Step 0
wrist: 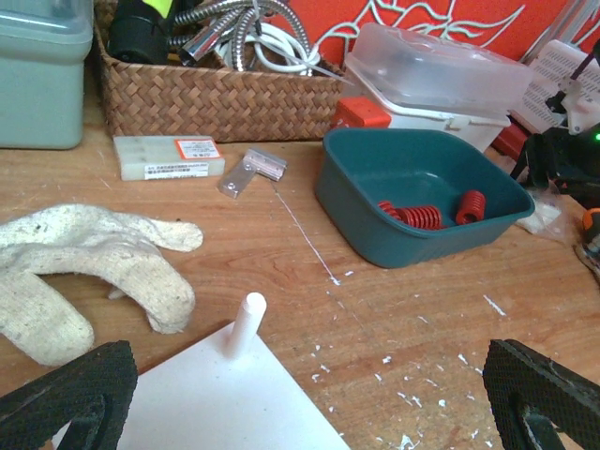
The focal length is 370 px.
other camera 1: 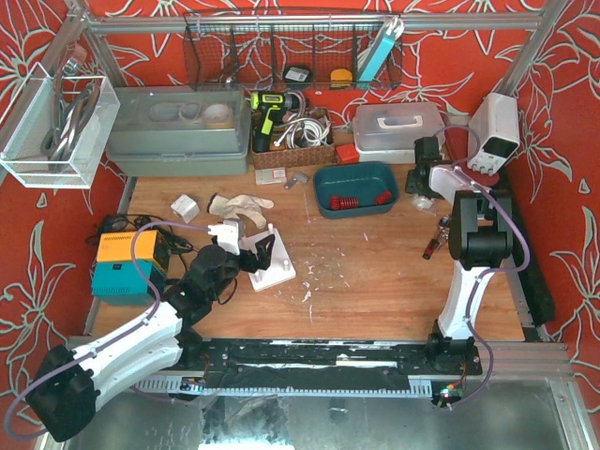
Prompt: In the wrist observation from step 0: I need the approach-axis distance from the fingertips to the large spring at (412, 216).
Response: 11.1 inches

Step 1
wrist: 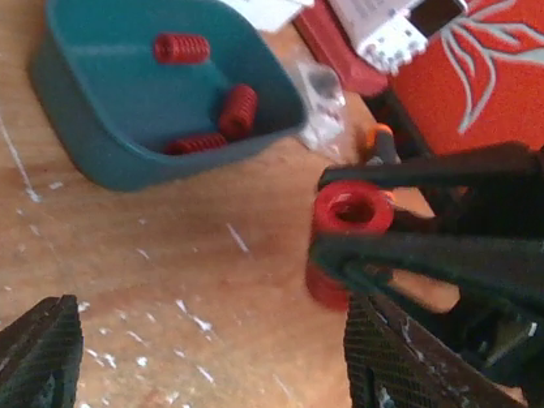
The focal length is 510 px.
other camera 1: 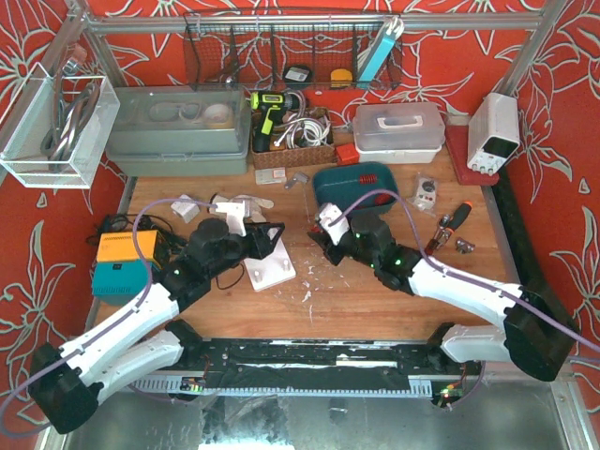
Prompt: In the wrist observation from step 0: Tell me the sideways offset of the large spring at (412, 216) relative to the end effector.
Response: 4.2 inches to the right

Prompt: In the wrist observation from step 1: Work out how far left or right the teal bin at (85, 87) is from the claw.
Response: 3.2 inches to the left

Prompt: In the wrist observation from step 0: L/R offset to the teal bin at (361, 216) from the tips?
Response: 1.8 inches to the right

